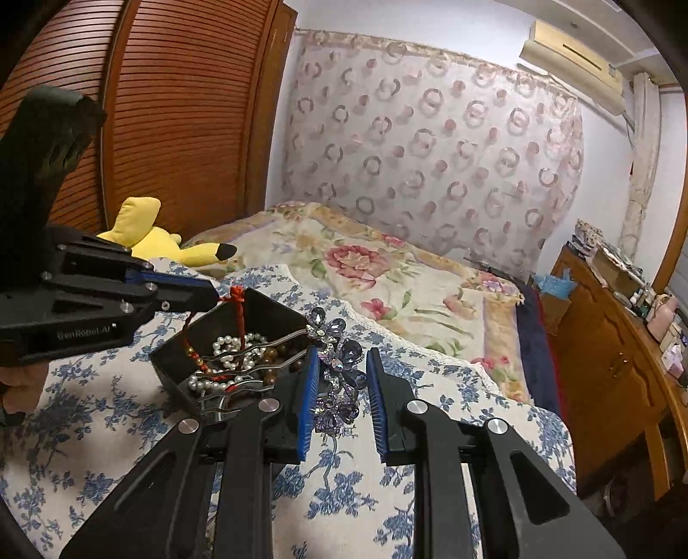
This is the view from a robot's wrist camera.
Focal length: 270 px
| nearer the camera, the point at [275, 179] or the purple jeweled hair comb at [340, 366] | The purple jeweled hair comb at [340, 366]. |
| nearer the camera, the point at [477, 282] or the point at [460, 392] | The point at [460, 392]. |
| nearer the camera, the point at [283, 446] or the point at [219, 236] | The point at [283, 446]. |
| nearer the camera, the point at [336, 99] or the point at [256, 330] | The point at [256, 330]. |
